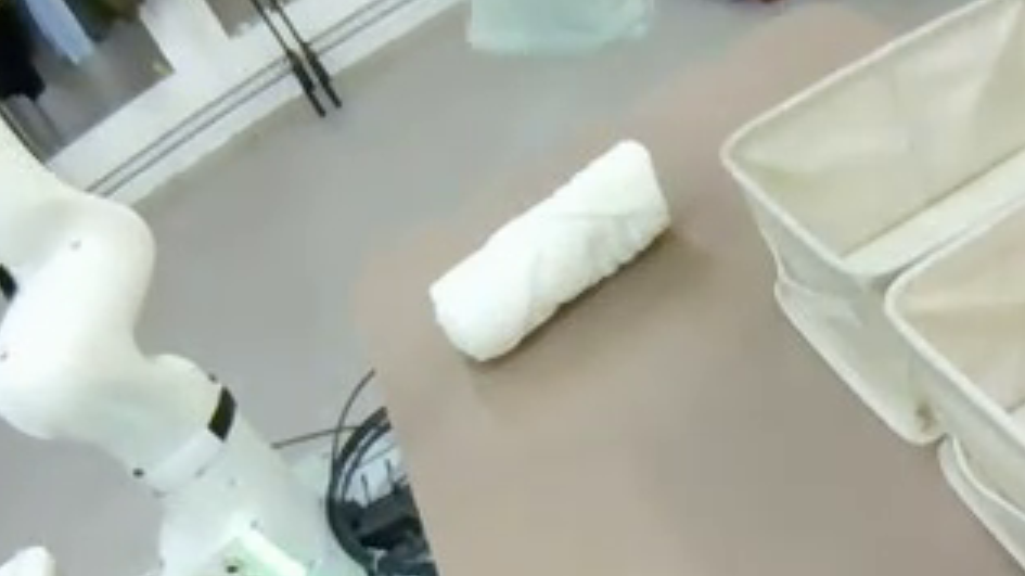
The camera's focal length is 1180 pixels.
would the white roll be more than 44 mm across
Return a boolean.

true

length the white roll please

Somewhere around 213 mm.

